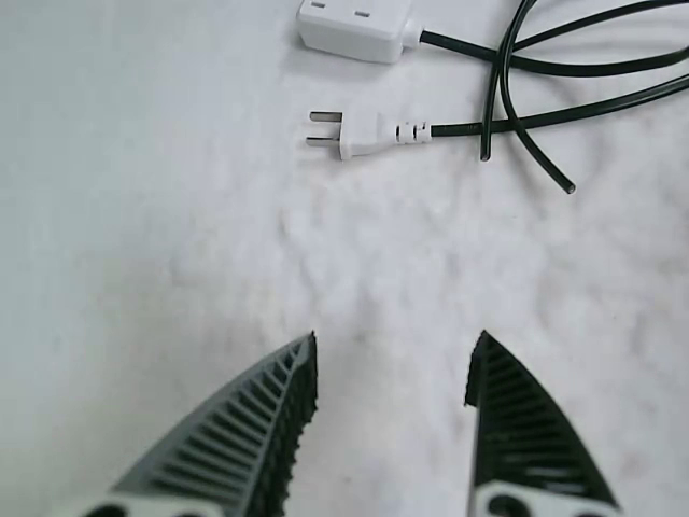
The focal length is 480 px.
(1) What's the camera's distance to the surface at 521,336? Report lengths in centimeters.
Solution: 17.2 centimeters
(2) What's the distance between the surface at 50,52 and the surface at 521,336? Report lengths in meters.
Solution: 0.297 meters
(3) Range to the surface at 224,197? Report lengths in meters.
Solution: 0.220 meters
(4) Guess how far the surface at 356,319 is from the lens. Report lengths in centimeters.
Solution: 18.8 centimeters
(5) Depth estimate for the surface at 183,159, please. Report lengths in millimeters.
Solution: 233 millimeters
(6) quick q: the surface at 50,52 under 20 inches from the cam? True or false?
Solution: true
